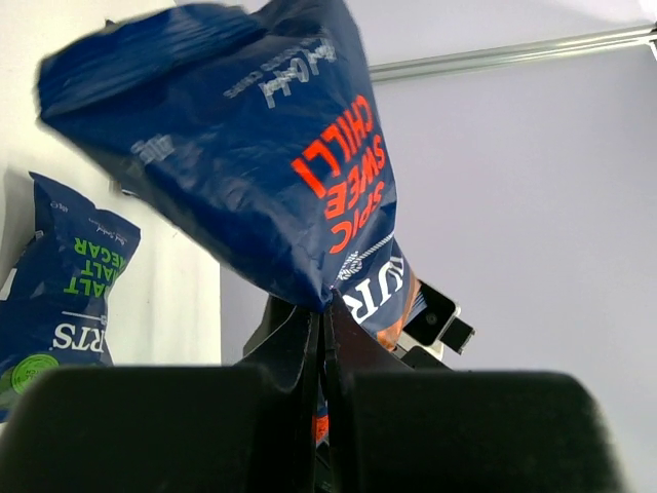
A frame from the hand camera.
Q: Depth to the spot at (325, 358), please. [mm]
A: 87
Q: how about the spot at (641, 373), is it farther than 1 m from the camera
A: no
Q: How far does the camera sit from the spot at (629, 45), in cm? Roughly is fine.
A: 84
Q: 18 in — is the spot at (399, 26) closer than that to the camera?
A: no
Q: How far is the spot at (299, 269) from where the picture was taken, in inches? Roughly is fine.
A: 4
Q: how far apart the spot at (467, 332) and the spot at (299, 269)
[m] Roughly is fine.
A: 0.23
